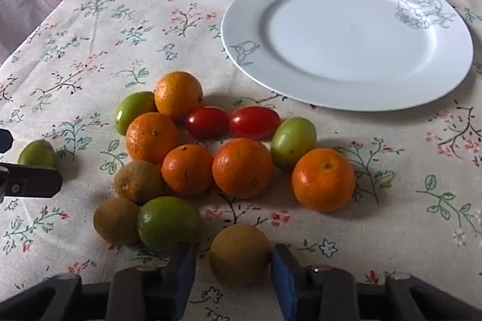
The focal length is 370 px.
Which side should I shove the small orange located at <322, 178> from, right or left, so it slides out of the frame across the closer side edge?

left

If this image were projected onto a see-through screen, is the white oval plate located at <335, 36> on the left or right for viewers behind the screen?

left

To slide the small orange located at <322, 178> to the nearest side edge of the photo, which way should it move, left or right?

right

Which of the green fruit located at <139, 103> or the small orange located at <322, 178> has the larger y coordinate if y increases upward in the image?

the green fruit

